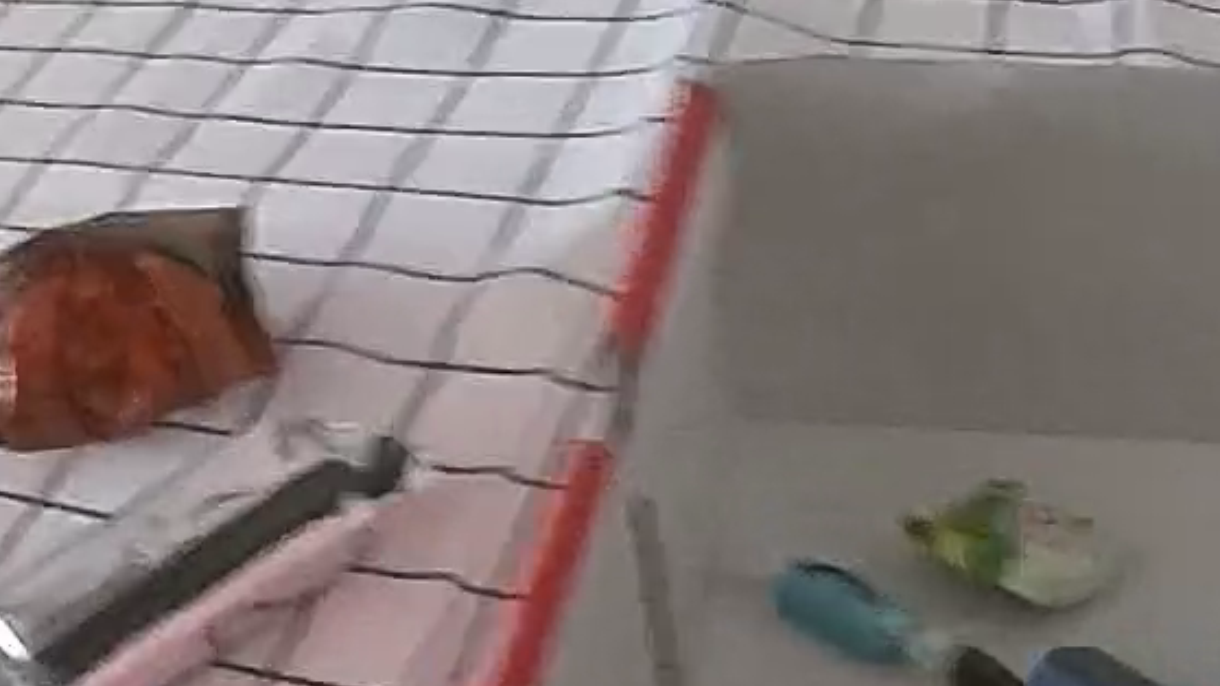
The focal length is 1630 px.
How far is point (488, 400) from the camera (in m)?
0.453
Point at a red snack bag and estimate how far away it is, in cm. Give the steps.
Position in the image: (114, 326)
Edge pixels: (85, 221), (136, 433)
Span in the image = √((136 − 85)² + (433 − 221)²) = 218 px
Real span ≈ 6.2 cm
Depth = focal length × real span ÷ span in the image = 1630 × 6.2 ÷ 218 = 46.4 cm
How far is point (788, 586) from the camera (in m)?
0.374
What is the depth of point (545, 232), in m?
0.504
